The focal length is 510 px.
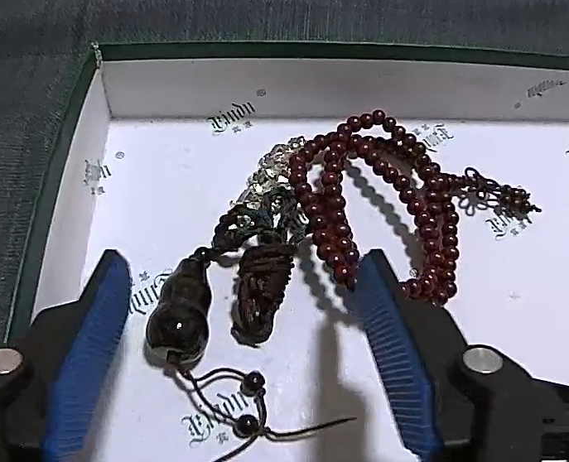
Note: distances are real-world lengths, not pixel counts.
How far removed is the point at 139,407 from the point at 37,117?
0.126m

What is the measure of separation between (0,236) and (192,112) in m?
0.084

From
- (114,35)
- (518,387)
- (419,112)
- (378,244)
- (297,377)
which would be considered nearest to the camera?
(518,387)

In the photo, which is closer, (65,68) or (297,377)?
(297,377)

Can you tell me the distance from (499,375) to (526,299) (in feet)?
0.317

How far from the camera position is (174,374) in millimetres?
139

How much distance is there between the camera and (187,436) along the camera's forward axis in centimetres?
13.1

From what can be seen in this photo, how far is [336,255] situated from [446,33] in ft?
0.540

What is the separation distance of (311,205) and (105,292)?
0.246 feet

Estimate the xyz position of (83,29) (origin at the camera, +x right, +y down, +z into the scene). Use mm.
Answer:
(-101, -99, 228)

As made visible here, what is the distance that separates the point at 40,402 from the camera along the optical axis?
6.9 cm

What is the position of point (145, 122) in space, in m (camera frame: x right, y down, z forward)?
(-0.052, -0.040, 0.184)

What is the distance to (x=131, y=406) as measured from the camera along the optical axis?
0.437ft

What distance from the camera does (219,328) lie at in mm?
148

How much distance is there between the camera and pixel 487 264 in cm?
16.5

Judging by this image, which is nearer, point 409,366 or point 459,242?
point 409,366

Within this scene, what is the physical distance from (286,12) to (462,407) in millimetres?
224

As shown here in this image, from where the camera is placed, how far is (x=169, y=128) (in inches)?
7.24

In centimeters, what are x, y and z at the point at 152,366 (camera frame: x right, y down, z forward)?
(-3.7, 4.0, 14.0)

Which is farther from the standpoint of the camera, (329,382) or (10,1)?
(10,1)

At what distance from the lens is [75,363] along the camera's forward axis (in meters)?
0.080

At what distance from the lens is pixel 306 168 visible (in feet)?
0.545

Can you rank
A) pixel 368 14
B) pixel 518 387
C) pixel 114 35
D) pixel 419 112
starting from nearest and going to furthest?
pixel 518 387 < pixel 419 112 < pixel 114 35 < pixel 368 14
